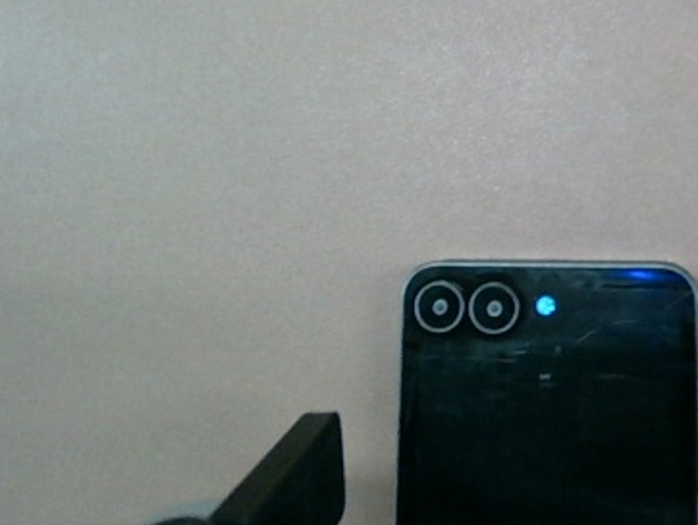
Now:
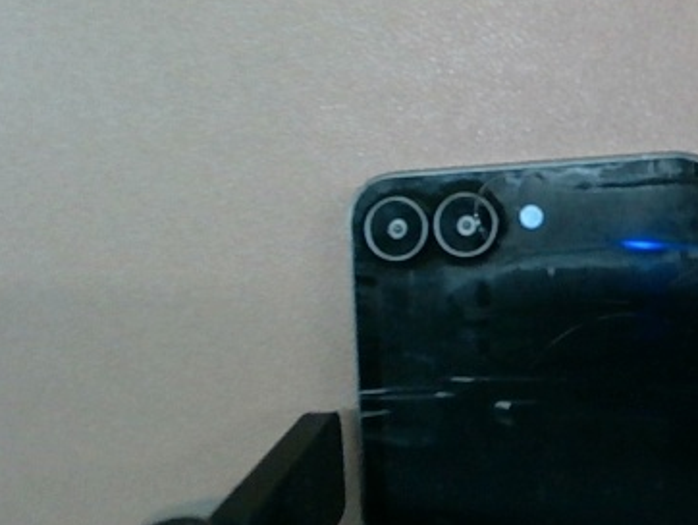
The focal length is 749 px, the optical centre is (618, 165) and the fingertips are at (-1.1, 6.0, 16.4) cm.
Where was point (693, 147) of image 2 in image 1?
[676, 255]
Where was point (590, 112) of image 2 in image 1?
[597, 220]
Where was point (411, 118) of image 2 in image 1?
[454, 212]
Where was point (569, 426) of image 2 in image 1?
[562, 472]
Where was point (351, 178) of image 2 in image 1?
[401, 256]
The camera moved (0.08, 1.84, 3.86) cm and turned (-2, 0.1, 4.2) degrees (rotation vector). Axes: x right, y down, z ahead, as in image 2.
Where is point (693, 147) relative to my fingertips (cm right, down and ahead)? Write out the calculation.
Same point in image 1: (676, 255)
Lens distortion: small
Without the rotation = (676, 255) rotated by (2, -0.1, -4.2) degrees = (680, 224)
Disparity in y = 224 - 147 = 77 px
Pixels from centre = 224 - 165 = 59 px
Depth = (focal length * move down - pixels from centre * move ahead) / disparity = (749 * 1.84 - 59 * 3.86) / 77 = (1378.16 - 227.74) / 77 = 1150.42 / 77 = 14.9 cm
Right of the camera = (x - centre x) * depth / focal length = (693 - 618) * 14.9 / 749 = 1.5 cm
Down from the camera = (y - centre y) * depth / focal length = (147 - 165) * 14.9 / 749 = -0.4 cm
Offset = (right, down, depth) - fingertips = (1.5, -0.4, 14.9) - (-1.1, 6.0, 16.4) = (2.6, -6.4, -1.5) cm
Is that point where the fingertips would close? no
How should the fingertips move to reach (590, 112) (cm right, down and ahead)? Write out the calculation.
Same point in image 1: (597, 220)
Lens distortion: small
Without the rotation = (597, 220) rotated by (2, -0.1, -4.2) degrees = (599, 195)
Disparity in y = 195 - 112 = 83 px
Pixels from centre = 195 - 165 = 30 px
Depth = (focal length * move down - pixels from centre * move ahead) / disparity = (749 * 1.84 - 30 * 3.86) / 83 = (1378.16 - 115.8) / 83 = 1262.36 / 83 = 15.2 cm
Right of the camera = (x - centre x) * depth / focal length = (590 - 618) * 15.2 / 749 = -0.6 cm
Down from the camera = (y - centre y) * depth / focal length = (112 - 165) * 15.2 / 749 = -1.1 cm
Offset = (right, down, depth) - fingertips = (-0.6, -1.1, 15.2) - (-1.1, 6.0, 16.4) = (0.5, -7.1, -1.2) cm
Is that point where the fingertips would close? no
